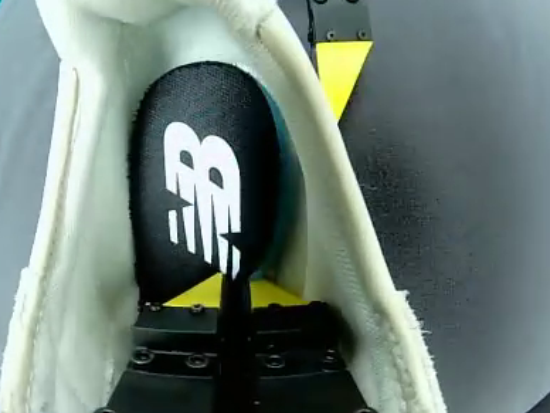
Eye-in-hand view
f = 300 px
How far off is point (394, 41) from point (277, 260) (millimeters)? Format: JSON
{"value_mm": 132}

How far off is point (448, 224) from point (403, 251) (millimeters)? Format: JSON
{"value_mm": 28}

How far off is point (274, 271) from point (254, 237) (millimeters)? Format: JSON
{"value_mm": 16}

